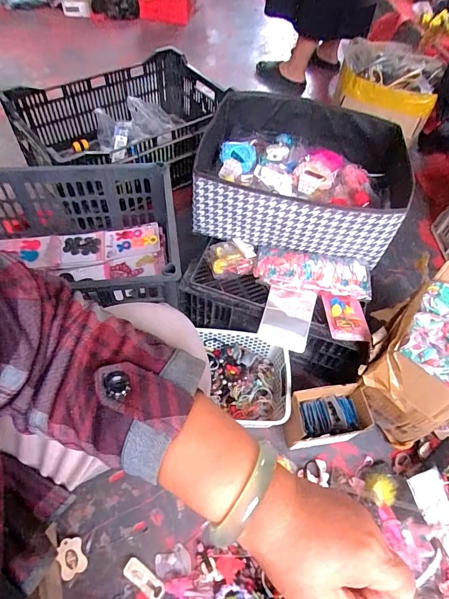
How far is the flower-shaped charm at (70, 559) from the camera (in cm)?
61.3
